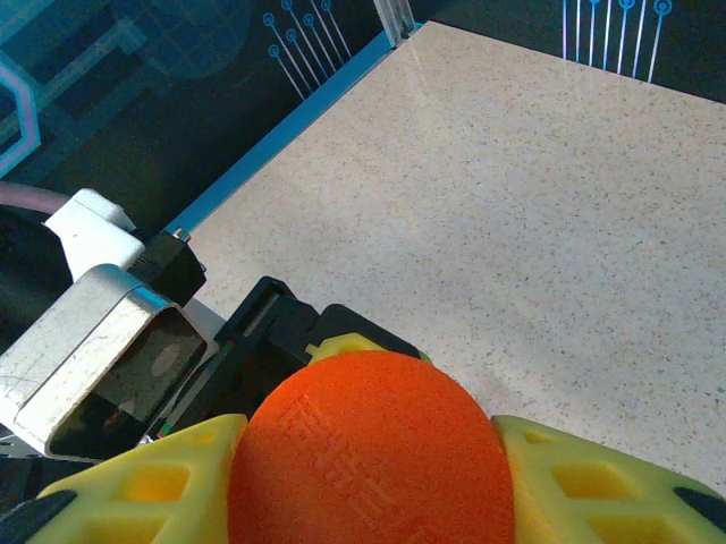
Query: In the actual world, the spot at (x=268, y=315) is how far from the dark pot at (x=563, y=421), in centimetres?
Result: dark pot not found
Query: In terms of depth, which comes first from the camera: the spot at (x=191, y=286) or the spot at (x=231, y=339)?
Result: the spot at (x=191, y=286)
Query: Find the distance between the spot at (x=702, y=273) and the camera. Give it in centimetres.
Result: 37.1 cm
